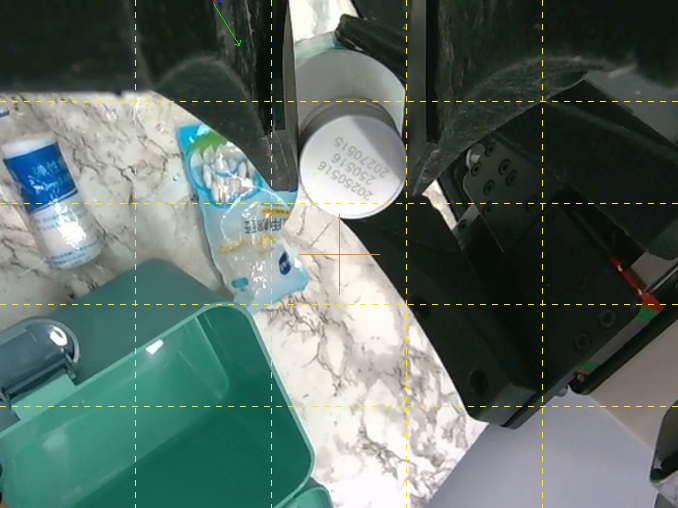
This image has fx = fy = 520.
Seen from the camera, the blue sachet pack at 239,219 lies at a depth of 391 millimeters.
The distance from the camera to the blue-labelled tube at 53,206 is 306 millimeters.
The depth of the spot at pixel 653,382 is 147 millimeters.
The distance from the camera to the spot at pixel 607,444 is 646 millimeters.
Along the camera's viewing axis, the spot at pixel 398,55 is 164 millimeters out.
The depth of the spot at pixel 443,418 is 631 millimeters.
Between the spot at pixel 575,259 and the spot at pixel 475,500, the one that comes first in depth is the spot at pixel 575,259.
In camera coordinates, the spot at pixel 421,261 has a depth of 179 millimeters.
